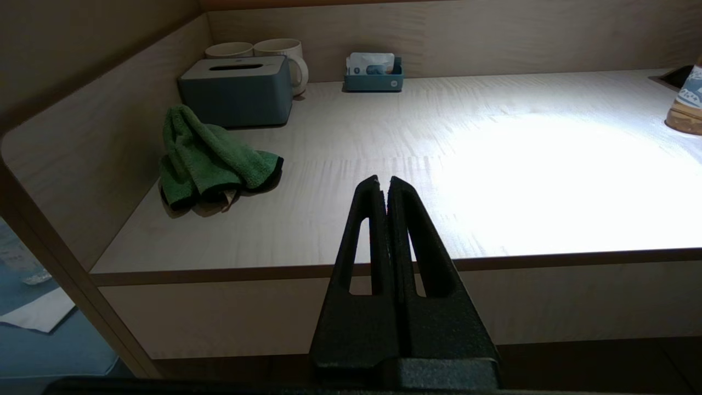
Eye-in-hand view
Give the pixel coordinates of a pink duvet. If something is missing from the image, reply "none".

none

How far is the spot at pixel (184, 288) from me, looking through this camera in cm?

37.3 cm

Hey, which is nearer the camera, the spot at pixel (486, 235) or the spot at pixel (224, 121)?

the spot at pixel (486, 235)

